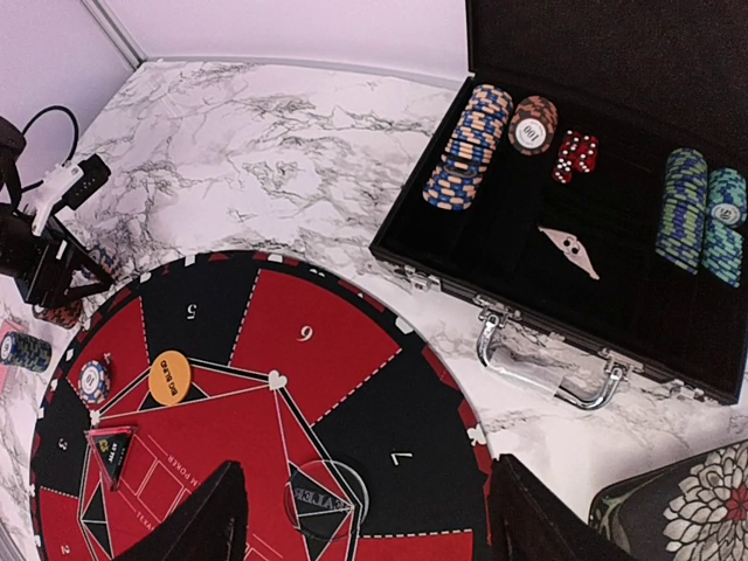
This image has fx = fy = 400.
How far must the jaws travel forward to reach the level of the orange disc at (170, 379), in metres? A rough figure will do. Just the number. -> 0.19
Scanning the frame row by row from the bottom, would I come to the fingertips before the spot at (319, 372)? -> yes
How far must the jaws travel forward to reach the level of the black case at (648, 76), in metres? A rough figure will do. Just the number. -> 0.23
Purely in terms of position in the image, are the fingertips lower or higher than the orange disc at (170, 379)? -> lower
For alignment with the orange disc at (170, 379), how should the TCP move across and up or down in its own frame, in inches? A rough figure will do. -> left by 7, down by 5
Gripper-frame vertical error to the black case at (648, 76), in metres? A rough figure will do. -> up by 0.13
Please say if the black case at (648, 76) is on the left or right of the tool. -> right
